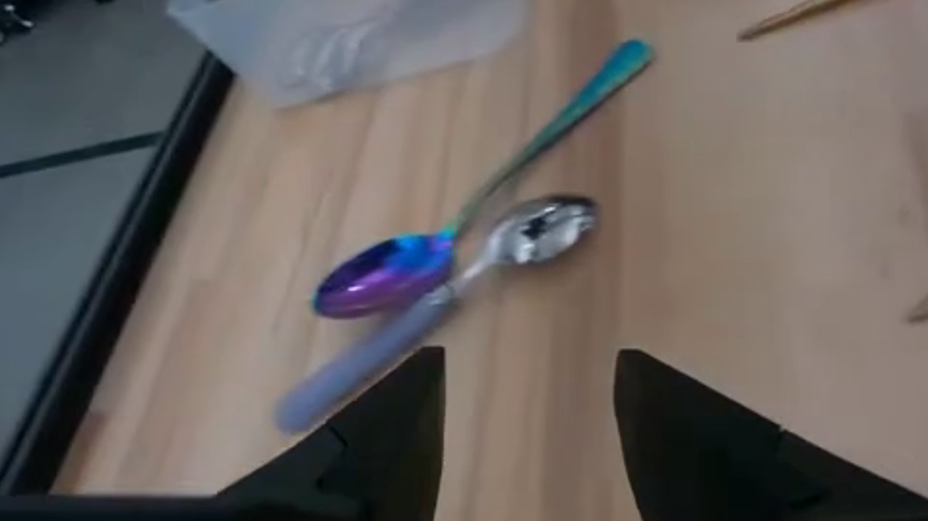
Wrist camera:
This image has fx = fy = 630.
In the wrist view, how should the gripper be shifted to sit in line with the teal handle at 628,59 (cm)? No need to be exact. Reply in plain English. 6 cm right and 5 cm up, roughly.
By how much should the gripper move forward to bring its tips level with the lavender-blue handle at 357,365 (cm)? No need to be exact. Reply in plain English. About 14 cm.
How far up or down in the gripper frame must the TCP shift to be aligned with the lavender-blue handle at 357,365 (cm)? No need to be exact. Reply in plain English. Go 7 cm down.
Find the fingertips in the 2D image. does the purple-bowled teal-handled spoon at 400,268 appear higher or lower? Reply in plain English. The purple-bowled teal-handled spoon at 400,268 is higher in the 2D image.
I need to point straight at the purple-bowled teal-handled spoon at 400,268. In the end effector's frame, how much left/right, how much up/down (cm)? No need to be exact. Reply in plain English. Move 5 cm left and 4 cm down.
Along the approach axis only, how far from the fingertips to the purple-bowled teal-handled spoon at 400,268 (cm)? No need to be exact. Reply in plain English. It's 16 cm.
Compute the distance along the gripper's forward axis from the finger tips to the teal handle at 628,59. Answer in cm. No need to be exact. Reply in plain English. Looks like 23 cm.
